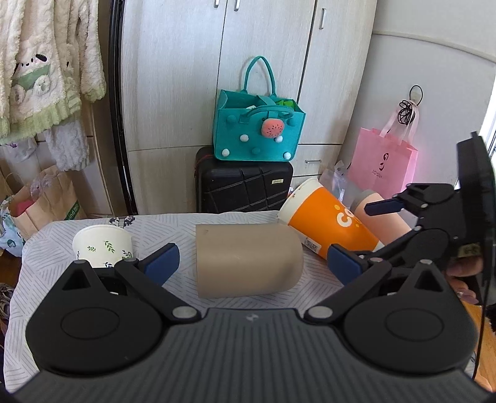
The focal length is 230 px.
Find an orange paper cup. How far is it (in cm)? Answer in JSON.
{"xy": [322, 223], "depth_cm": 26.3}
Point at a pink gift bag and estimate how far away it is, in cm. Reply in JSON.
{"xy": [384, 158], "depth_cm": 81.9}
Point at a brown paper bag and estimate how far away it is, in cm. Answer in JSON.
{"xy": [57, 203], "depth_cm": 65.8}
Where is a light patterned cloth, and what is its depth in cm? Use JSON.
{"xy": [316, 287], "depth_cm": 25.3}
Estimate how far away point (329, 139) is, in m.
1.110
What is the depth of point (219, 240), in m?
0.202
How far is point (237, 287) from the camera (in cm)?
20.1
